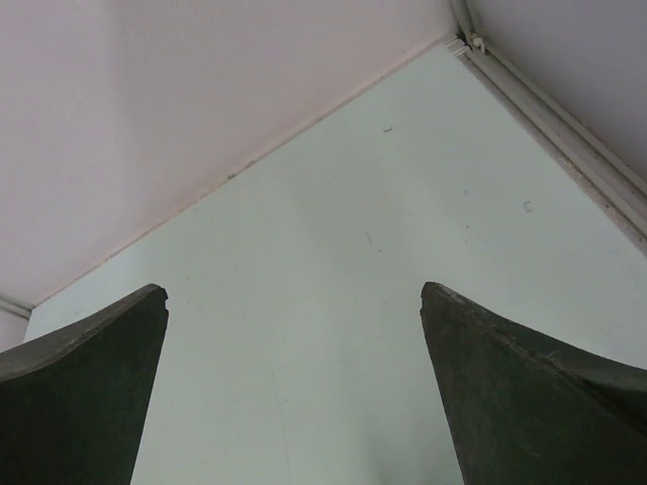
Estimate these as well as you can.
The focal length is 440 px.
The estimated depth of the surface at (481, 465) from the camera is 4.1 in.
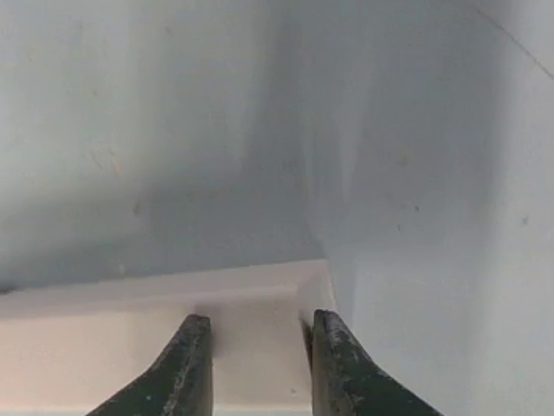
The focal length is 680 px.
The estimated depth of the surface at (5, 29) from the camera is 6.8 in.
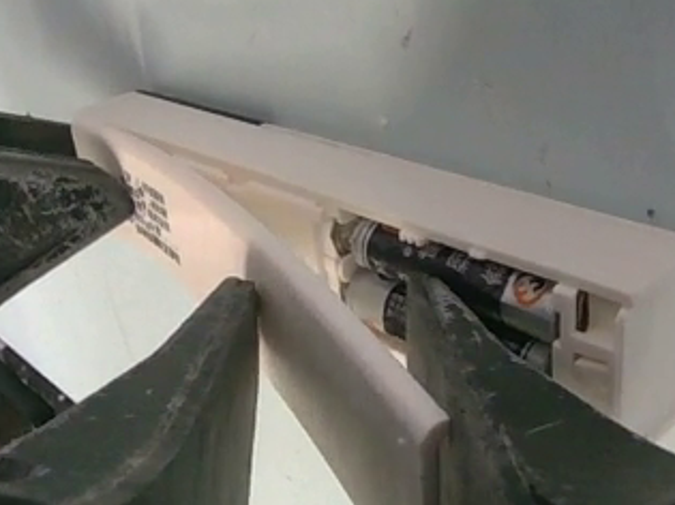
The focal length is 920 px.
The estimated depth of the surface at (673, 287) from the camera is 5.1 in.
